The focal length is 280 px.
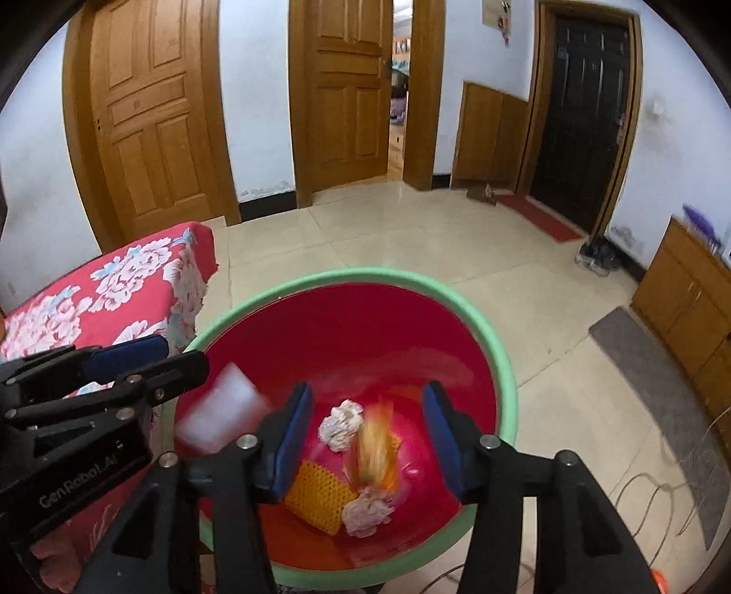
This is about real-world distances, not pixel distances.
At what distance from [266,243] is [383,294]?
1.232 meters

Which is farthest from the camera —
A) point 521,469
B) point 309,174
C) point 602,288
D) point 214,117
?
point 309,174

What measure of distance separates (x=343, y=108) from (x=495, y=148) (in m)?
1.195

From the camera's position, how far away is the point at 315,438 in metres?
0.354

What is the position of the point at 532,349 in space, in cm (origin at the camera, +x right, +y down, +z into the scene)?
(57.8, 11.1, 84.7)

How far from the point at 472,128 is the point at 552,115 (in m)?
0.816

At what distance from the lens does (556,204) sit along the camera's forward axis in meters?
1.809

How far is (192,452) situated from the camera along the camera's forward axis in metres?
0.152

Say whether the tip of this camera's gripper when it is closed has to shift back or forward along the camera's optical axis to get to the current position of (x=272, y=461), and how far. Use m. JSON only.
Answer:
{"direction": "back", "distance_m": 0.057}

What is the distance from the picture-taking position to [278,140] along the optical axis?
1252mm

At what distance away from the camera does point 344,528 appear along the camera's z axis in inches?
10.62

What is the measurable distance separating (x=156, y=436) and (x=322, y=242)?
1259 mm

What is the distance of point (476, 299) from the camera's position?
3.383ft

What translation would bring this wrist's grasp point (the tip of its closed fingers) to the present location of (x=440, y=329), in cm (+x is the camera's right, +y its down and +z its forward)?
(5.9, -2.7, 9.2)

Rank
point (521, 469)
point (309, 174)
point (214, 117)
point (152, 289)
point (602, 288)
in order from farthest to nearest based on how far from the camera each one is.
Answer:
point (309, 174) > point (602, 288) > point (214, 117) > point (152, 289) > point (521, 469)

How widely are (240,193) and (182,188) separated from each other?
0.427 metres

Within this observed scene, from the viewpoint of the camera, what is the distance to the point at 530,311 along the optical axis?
98.2 centimetres

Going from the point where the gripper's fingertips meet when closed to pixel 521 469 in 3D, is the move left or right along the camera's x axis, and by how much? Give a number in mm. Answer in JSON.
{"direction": "right", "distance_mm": 46}

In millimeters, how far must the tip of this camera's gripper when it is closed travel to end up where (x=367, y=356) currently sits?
174

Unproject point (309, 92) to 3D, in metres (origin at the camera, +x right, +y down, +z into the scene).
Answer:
(-0.322, -1.283, 1.196)

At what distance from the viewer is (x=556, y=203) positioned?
1806 millimetres

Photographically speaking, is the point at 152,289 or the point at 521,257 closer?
the point at 152,289

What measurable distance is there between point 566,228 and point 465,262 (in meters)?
1.201

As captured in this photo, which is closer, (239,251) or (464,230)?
(239,251)

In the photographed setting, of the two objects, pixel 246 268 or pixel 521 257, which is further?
pixel 521 257

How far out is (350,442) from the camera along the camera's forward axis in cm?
32.9

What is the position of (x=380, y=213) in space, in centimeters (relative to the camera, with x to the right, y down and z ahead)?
(8.3, -60.2, 154.6)
